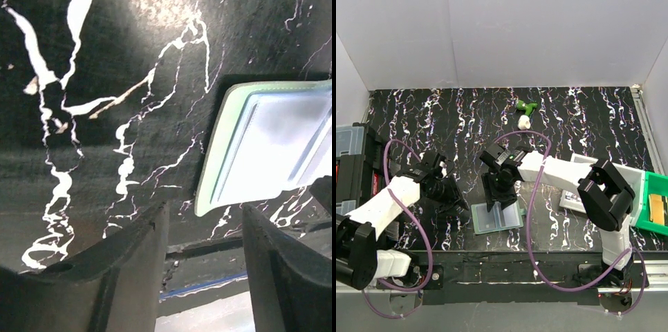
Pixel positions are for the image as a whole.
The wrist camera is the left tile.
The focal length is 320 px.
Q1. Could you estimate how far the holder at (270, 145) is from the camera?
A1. Depth: 199 mm.

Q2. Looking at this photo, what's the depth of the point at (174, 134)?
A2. Looks like 177 mm.

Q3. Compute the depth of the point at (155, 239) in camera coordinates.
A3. Maybe 111 mm.

